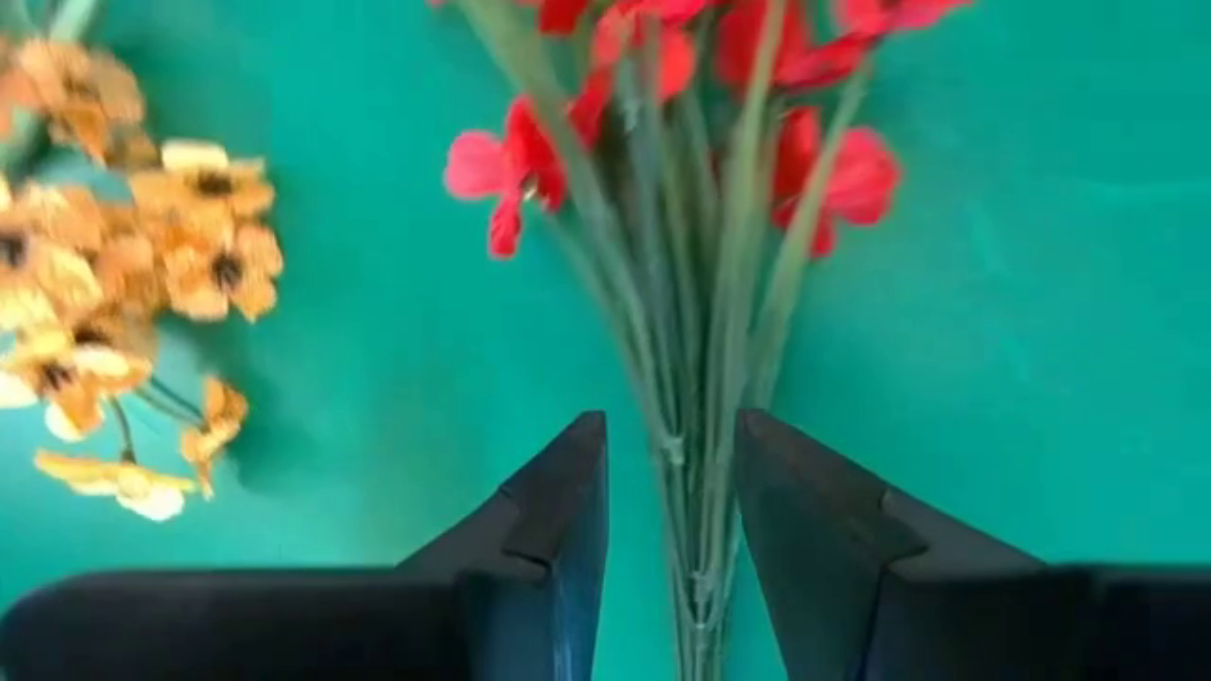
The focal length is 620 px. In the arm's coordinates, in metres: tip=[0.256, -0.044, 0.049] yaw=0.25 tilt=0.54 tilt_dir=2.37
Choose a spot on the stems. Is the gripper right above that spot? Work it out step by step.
Stems: at (710, 475)
Going straight down, the gripper lands at: (698, 428)
Gap right in the picture ≈ 0.002 m
Gap up in the picture ≈ -0.011 m
Picture right, in the arm's axes = (cos(yaw), sin(yaw)) = (cos(0.25), sin(0.25)) = (0.969, 0.247)
Picture up, in the arm's axes = (-sin(yaw), cos(yaw)) = (-0.247, 0.969)
Move = gap right × picture right + gap up × picture up = 0.002 × (0.969, 0.247) + (-0.011) × (-0.247, 0.969) = (0.005, -0.010) m
Target = tip + move = (0.256, -0.044) + (0.005, -0.010) = (0.261, -0.054) m
Length of the move = √(0.005² + (-0.010)²) = 0.011 m
Lined up (within 0.02 m)? 0.011 < 0.02, so yes
